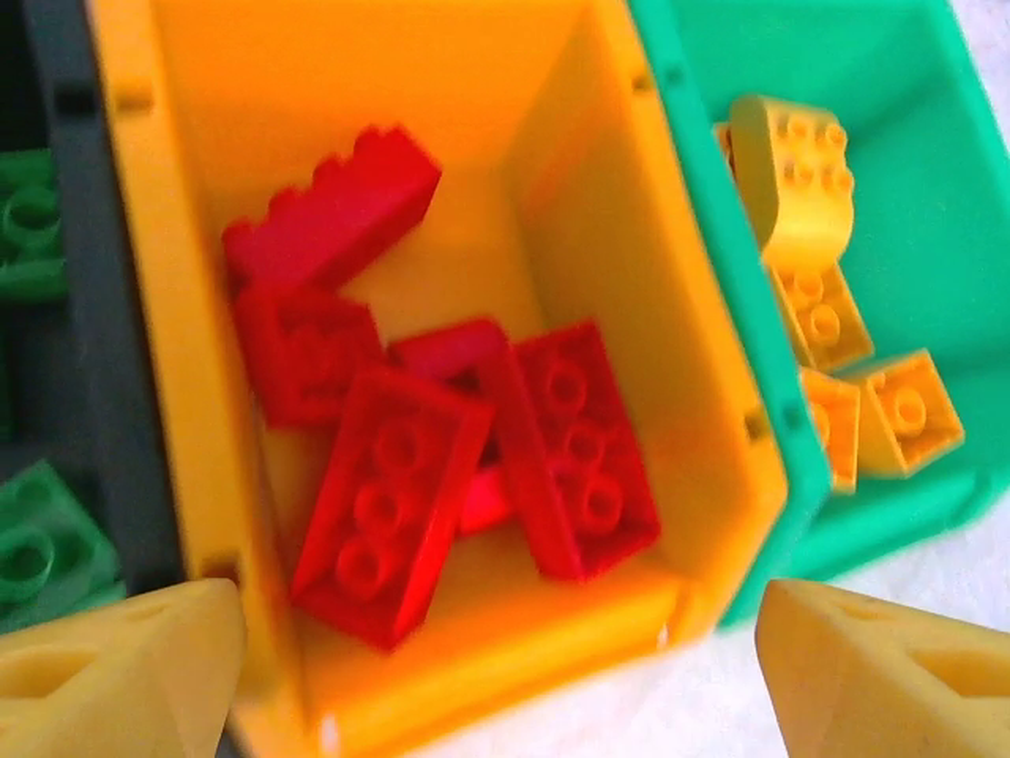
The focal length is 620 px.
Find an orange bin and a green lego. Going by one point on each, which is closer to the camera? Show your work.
Orange bin: pixel (559, 221), depth ≈ 19.2 cm
Green lego: pixel (33, 277), depth ≈ 15.2 cm
Compare the depths: 15.2 < 19.2
Answer: green lego
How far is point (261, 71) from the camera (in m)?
0.146
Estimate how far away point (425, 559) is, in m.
0.148
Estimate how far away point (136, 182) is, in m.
0.111
